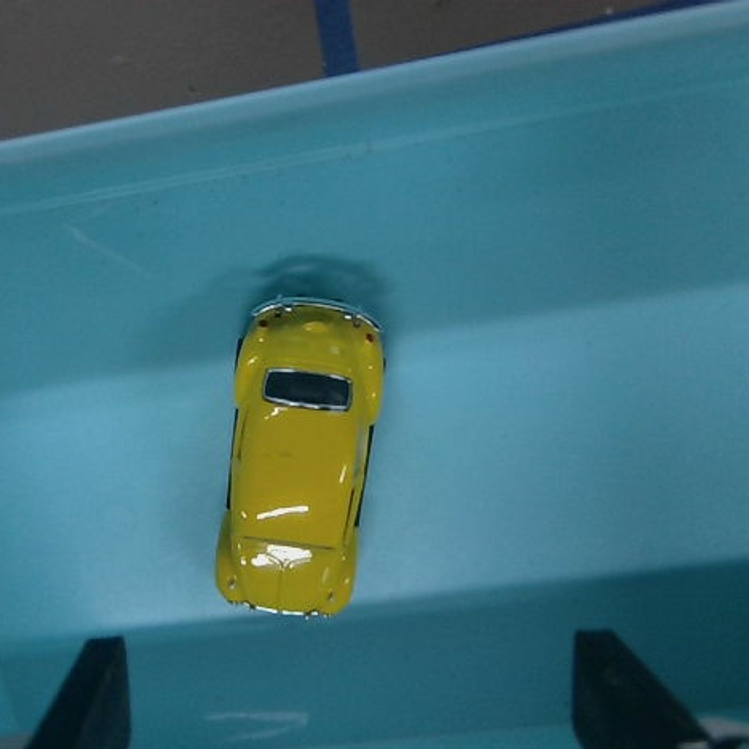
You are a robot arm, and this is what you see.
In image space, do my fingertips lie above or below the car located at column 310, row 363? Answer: Below.
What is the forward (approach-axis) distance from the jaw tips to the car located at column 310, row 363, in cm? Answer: 5.5
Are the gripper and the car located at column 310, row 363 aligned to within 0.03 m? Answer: No.
